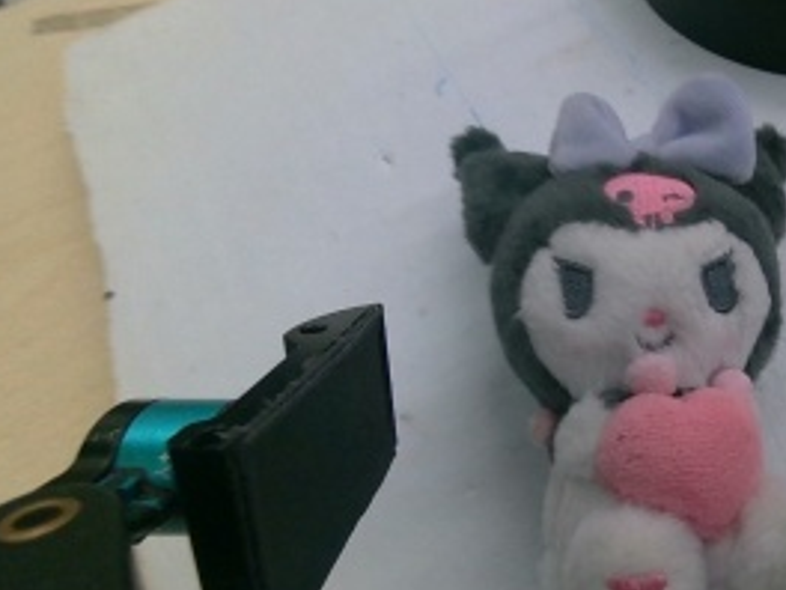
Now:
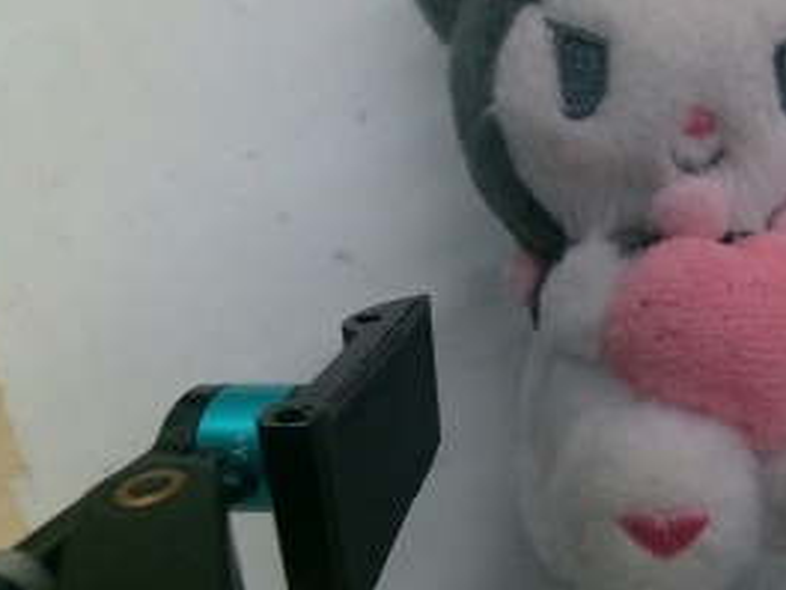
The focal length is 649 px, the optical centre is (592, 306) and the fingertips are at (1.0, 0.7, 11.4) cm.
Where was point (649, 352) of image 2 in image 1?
[623, 470]
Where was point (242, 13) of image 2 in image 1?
[336, 239]
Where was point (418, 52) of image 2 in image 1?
[464, 263]
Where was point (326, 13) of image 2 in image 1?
[396, 238]
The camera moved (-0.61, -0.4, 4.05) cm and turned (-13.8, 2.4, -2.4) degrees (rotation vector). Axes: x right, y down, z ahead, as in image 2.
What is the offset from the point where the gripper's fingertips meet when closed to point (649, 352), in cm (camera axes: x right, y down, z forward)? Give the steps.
In image 1: (623, 470)
Lens distortion: small
Corrected for the turn = (623, 470) rotated by (13.8, -2.4, 2.4) degrees = (592, 311)
Parallax in x = 592 - 649 = -57 px
Pixels from centre = 592 - 592 = 0 px
Depth = (focal length × move right - pixels from centre × move ahead) / parallax = (649 × (-0.61) - 0 × 4.05) / (-57) = (-395.89 - 0) / (-57) = -395.89 / (-57) = 6.9 cm
Right of the camera = (x - centre x) × depth / focal length = (649 - 592) × 6.9 / 649 = 0.6 cm
Down from the camera = (y - centre y) × depth / focal length = (352 - 306) × 6.9 / 649 = 0.5 cm
From the fingertips = (right, down, depth) - fingertips = (0.6, 0.5, 6.9) - (1.0, 0.7, 11.4) = (-0.4, -0.2, -4.5) cm
Between the fingers? maybe
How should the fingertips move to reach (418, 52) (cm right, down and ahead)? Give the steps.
In image 1: (464, 263)
Lens distortion: small
Corrected for the turn = (464, 263) rotated by (13.8, -2.4, 2.4) degrees = (434, 93)
Parallax in y = 93 - 52 = 41 px
Pixels from centre = 93 - 306 = -213 px
Depth = (focal length × move down - pixels from centre × move ahead) / parallax = (649 × (-0.4) - (-213) × 4.05) / 41 = (-259.6 - (-862.65)) / 41 = 603.05 / 41 = 14.7 cm
Right of the camera = (x - centre x) × depth / focal length = (418 - 592) × 14.7 / 649 = -3.9 cm
Down from the camera = (y - centre y) × depth / focal length = (52 - 306) × 14.7 / 649 = -5.8 cm
From the fingertips = (right, down, depth) - fingertips = (-3.9, -5.8, 14.7) - (1.0, 0.7, 11.4) = (-4.9, -6.5, 3.3) cm
Between the fingers? no
